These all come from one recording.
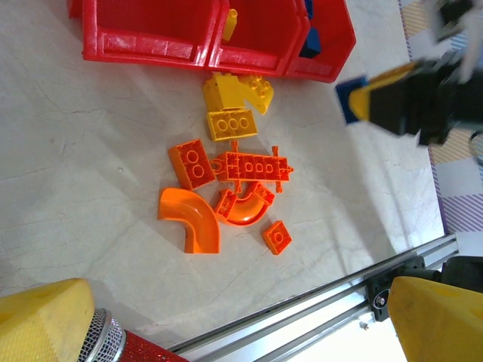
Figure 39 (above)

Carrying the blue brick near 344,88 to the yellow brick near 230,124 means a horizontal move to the left in the frame.
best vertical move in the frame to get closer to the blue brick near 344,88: up
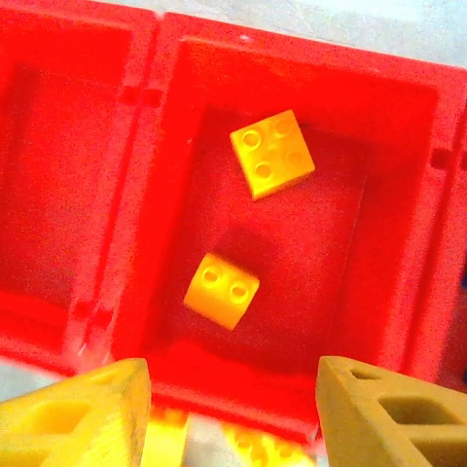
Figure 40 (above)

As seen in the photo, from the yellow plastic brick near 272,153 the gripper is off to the left.
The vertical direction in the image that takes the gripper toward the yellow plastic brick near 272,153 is up.
